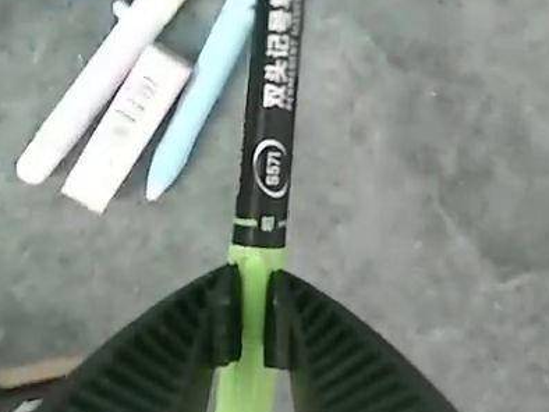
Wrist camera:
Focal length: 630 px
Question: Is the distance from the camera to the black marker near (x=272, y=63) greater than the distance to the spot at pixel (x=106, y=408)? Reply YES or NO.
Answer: YES

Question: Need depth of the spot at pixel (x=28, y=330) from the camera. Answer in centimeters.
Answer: 24.8 centimeters

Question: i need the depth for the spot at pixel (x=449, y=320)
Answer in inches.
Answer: 9.7 inches

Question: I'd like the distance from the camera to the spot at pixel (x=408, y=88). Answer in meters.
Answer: 0.216 meters

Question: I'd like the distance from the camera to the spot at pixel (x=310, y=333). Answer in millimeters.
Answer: 113 millimeters

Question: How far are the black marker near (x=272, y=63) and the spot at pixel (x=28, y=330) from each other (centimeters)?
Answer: 16.7 centimeters

